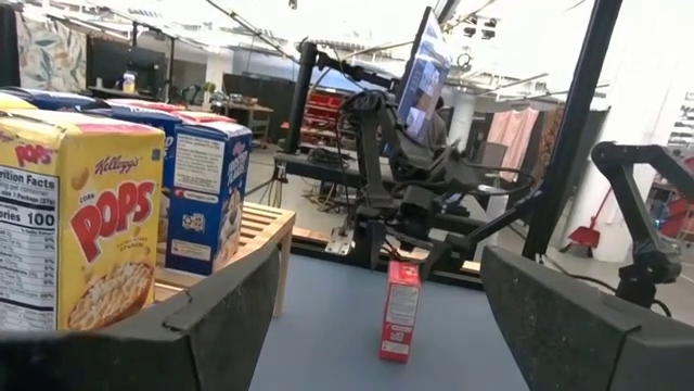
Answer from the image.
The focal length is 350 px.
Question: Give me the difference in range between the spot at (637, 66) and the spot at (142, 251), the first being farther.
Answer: 334.3 centimeters.

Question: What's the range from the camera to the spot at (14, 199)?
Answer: 15.4 centimeters.

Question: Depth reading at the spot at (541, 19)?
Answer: 421.6 centimeters.

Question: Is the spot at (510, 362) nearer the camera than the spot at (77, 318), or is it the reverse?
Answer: The spot at (77, 318).

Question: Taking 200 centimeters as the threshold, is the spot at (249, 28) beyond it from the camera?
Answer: Yes.

